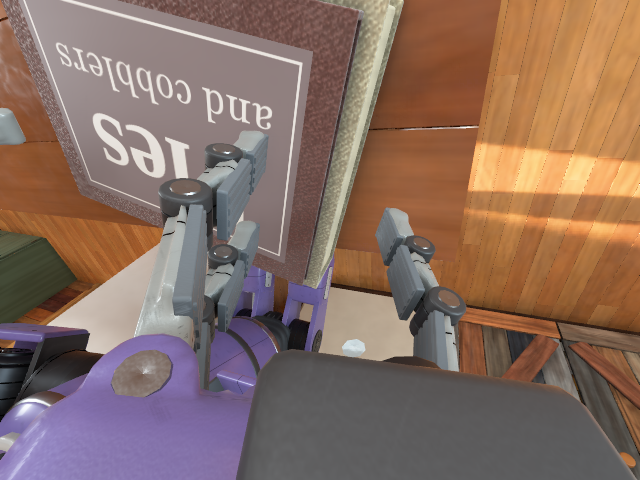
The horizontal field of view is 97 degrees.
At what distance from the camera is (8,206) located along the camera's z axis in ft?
1.71

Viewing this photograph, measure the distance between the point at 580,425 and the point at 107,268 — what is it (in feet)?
10.66

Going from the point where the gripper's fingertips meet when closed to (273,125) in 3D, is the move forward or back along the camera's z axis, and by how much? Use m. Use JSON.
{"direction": "forward", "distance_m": 0.030}

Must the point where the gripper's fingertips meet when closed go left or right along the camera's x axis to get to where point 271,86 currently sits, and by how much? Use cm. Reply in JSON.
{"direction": "left", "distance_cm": 3.0}

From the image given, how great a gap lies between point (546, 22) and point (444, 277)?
98.5cm

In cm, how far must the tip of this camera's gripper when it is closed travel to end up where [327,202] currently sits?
6.6

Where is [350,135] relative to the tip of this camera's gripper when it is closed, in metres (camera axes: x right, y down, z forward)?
(0.018, -0.060, 0.028)

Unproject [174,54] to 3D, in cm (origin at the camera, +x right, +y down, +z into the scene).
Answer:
(-9.2, -11.7, 18.0)

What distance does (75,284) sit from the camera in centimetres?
292.8

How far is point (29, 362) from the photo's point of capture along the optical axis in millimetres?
428

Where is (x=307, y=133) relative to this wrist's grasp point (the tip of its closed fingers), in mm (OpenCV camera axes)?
(-9, -60, 25)

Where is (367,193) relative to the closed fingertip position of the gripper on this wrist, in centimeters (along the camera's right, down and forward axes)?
(4.1, -3.5, 10.2)

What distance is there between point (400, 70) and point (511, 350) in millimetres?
1288

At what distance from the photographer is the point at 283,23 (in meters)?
0.15

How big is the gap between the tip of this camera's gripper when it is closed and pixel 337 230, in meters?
0.13

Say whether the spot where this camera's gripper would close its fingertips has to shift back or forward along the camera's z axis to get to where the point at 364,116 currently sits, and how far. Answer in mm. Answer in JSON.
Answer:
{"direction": "forward", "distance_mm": 51}

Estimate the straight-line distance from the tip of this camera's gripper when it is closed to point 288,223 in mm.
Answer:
76

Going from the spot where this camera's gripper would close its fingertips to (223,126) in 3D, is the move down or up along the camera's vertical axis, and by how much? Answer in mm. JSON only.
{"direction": "up", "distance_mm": 71}

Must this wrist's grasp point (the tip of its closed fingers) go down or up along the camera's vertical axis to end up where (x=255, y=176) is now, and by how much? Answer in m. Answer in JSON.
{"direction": "up", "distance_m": 0.022}

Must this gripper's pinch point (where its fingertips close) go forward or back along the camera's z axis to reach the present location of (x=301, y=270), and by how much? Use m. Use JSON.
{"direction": "forward", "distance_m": 0.097}
